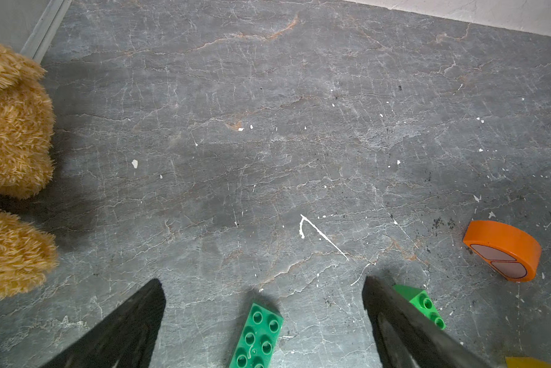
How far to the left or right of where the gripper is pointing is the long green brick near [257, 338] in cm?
Left 0.7 cm
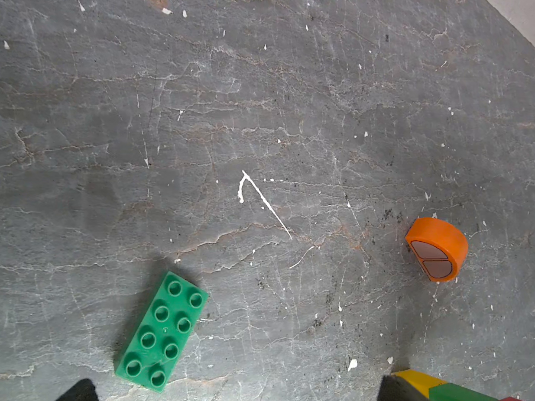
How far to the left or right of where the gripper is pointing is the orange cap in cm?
Right 20.3 cm
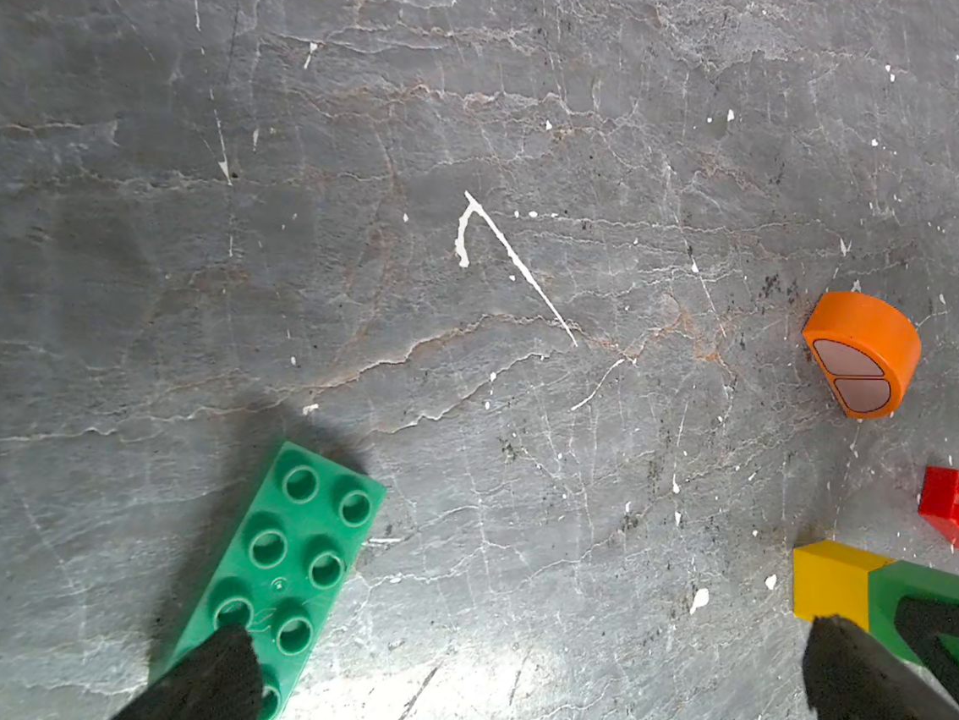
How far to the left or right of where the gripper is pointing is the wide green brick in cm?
Left 6.7 cm
